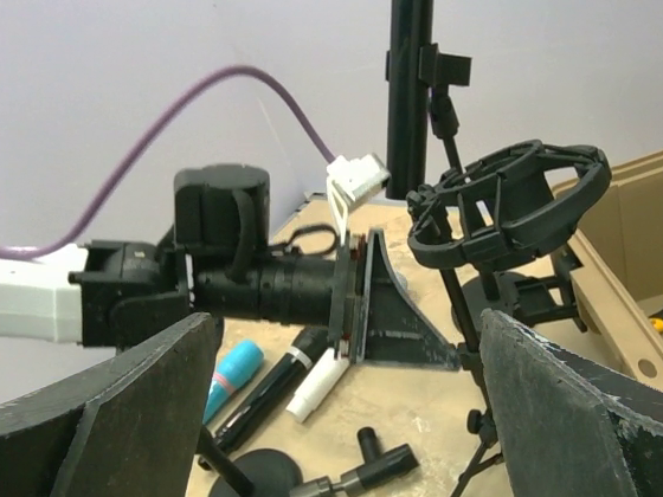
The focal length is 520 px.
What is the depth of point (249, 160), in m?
0.997
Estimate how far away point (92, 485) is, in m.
0.075
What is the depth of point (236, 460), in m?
0.578
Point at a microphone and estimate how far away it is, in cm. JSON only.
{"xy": [404, 64], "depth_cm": 42.7}
